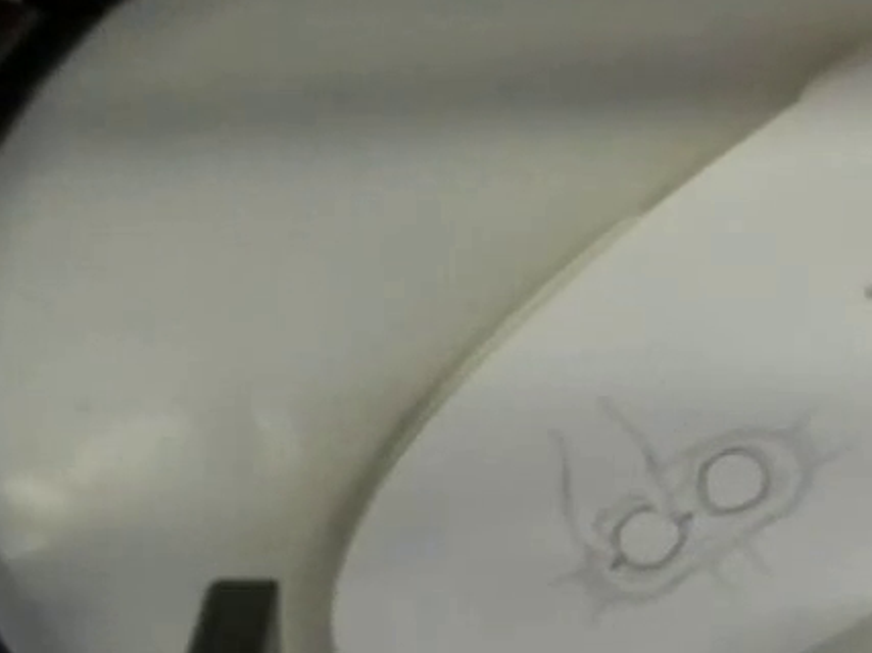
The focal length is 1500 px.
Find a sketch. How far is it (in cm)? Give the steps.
Location: (723, 490)
Opposite edges: (559, 511), (810, 493)
Size in pixels = √((810 − 559)² + (511 − 493)²) = 252 px
True size ≈ 3.1 cm
Depth = focal length × true size ÷ size in pixels = 1500 × 3.1 ÷ 252 = 18.5 cm
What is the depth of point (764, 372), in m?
0.177
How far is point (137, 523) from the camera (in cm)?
18.5
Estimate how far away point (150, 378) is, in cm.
17.7
